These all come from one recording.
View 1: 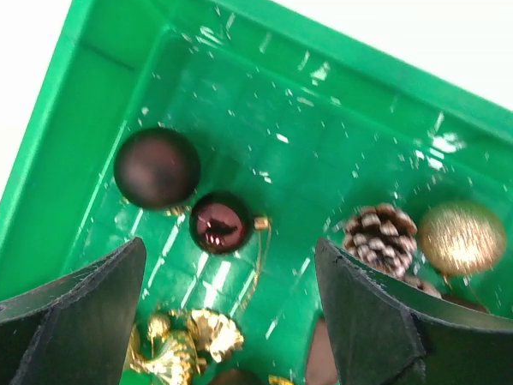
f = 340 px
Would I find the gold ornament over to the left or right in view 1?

Left

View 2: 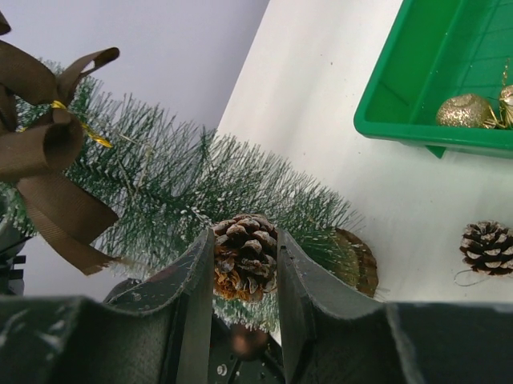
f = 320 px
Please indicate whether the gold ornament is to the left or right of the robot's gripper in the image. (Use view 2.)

Right

